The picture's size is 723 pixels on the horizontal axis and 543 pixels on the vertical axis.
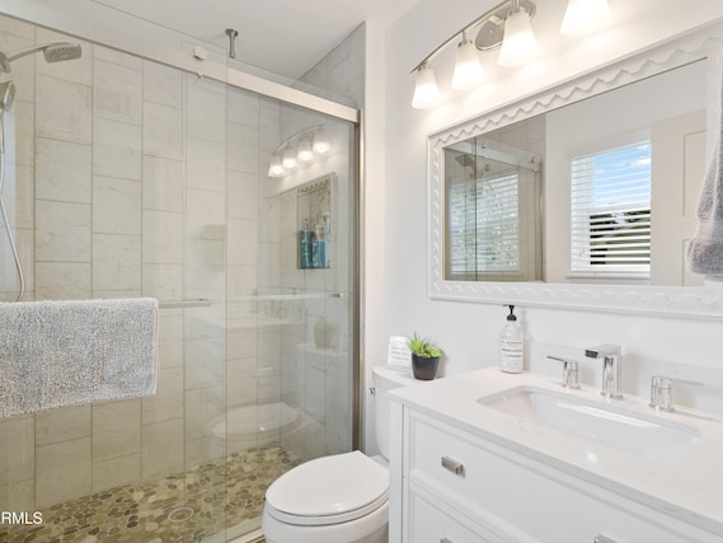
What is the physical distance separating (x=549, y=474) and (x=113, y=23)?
247cm

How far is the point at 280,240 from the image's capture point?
173 centimetres

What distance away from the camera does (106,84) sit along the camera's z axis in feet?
4.27

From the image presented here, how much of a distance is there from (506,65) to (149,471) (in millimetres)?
2282

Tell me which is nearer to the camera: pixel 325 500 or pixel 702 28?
pixel 702 28

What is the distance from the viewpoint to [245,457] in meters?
1.63

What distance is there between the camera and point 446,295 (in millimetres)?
1553

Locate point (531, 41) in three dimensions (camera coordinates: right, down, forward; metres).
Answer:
(0.56, -0.75, 1.21)

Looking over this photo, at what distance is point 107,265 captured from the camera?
4.38ft

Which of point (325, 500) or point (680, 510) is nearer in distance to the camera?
point (680, 510)

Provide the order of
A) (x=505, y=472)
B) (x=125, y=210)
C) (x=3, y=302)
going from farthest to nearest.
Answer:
(x=125, y=210), (x=3, y=302), (x=505, y=472)

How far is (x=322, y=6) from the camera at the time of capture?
1.76 m

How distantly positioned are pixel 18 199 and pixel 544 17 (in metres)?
1.90

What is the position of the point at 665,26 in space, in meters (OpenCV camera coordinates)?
(0.80, -0.65, 0.99)

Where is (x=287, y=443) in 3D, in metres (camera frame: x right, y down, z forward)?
(-0.37, 0.86, 1.80)

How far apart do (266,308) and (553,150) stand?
1.33 meters

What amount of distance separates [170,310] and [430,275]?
109 cm

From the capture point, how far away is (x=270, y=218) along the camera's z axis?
1699mm

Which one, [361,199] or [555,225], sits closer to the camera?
[555,225]

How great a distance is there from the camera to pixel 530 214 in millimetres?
1298

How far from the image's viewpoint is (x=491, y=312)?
4.59ft

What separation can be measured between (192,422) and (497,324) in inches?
52.1

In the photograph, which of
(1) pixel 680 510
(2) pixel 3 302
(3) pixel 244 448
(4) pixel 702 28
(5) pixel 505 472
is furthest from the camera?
(3) pixel 244 448
